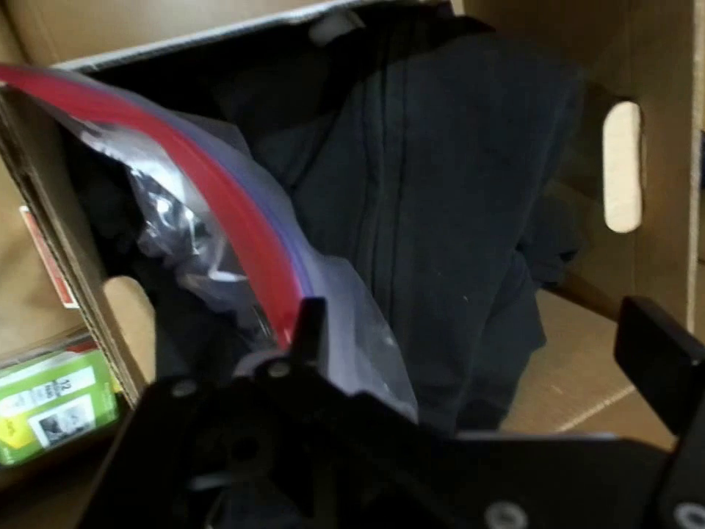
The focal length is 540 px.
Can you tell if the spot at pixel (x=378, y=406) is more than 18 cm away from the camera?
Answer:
nope
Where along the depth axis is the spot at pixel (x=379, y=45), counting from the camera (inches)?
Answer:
14.0 in
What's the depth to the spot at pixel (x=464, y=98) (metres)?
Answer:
0.332 m
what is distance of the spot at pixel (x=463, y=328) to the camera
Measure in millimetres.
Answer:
381 mm
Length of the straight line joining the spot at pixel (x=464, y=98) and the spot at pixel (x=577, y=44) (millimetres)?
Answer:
126 mm
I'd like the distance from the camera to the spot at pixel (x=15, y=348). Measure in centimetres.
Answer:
45.0 cm
